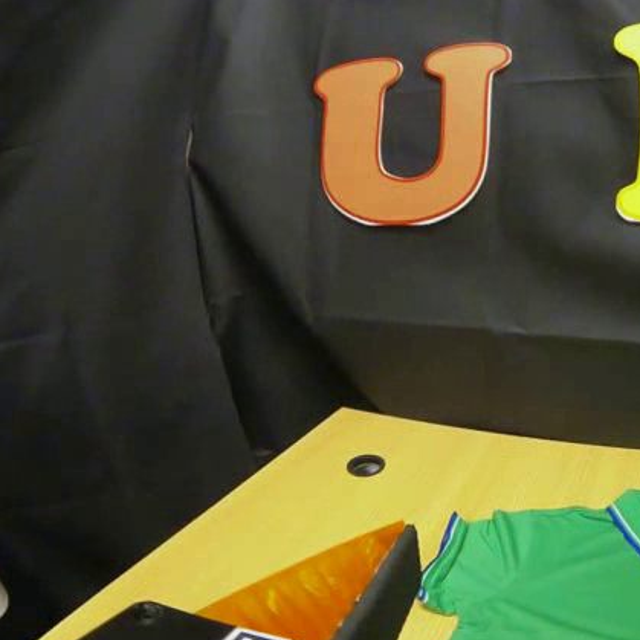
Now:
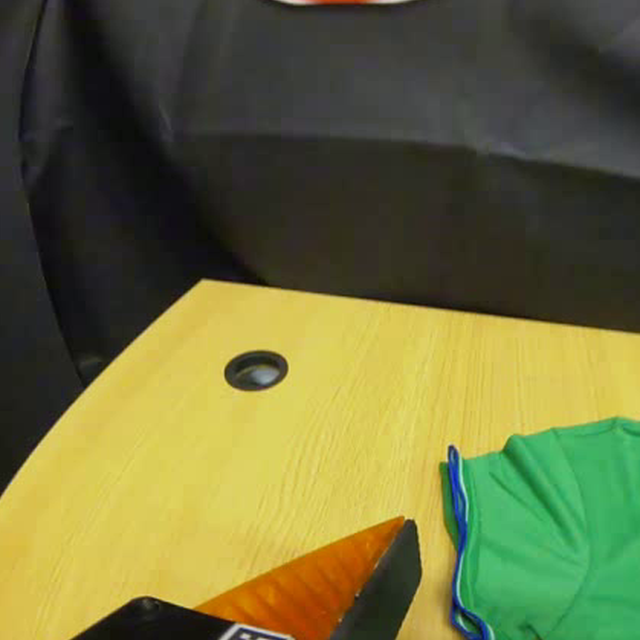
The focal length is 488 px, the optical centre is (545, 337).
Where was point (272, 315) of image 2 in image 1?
[382, 432]
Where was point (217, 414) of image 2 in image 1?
[332, 492]
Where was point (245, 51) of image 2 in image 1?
[345, 262]
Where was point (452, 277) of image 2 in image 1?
[500, 410]
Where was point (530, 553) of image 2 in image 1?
[483, 573]
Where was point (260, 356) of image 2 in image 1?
[370, 457]
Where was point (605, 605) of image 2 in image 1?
[519, 612]
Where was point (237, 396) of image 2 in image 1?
[350, 480]
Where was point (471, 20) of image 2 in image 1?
[478, 238]
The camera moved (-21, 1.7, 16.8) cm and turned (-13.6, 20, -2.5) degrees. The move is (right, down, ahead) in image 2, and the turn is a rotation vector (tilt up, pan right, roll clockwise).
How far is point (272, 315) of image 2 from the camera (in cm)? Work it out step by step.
In image 1: (382, 432)
Lens distortion: too large to triangulate
Depth by eye ≈ 40.4 cm
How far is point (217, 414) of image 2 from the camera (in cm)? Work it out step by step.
In image 1: (332, 492)
Lens distortion: too large to triangulate
Depth by eye ≈ 28.0 cm
